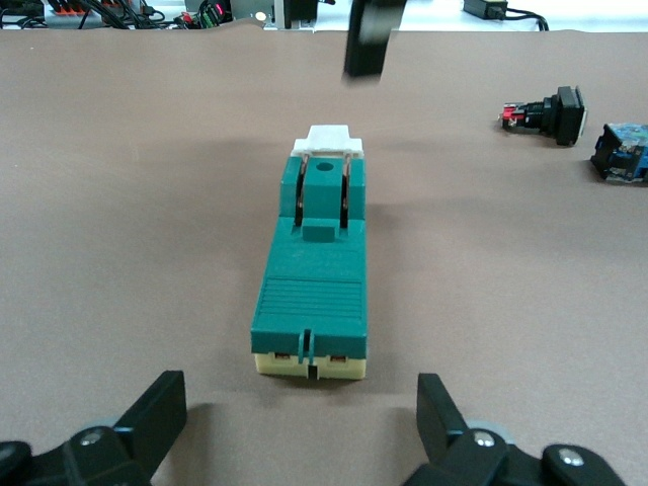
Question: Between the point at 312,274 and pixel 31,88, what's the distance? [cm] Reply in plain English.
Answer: The 3D distance between the point at 312,274 and pixel 31,88 comes to 45.3 cm.

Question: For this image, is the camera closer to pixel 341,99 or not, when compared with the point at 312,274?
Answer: no

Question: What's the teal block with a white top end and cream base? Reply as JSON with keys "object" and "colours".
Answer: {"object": "electrical component, looks like a fuse holder or relay-type module", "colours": ["teal", "white", "cream"]}

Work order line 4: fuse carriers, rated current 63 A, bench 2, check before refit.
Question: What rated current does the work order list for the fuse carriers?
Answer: The work order lists a rated current of 63 A.

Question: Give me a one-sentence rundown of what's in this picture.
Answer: A wrist or gripper camera looks down at electrical-looking parts on a brownish-grey work surface, with black gripper fingers at the bottom edge and wiring along the top.

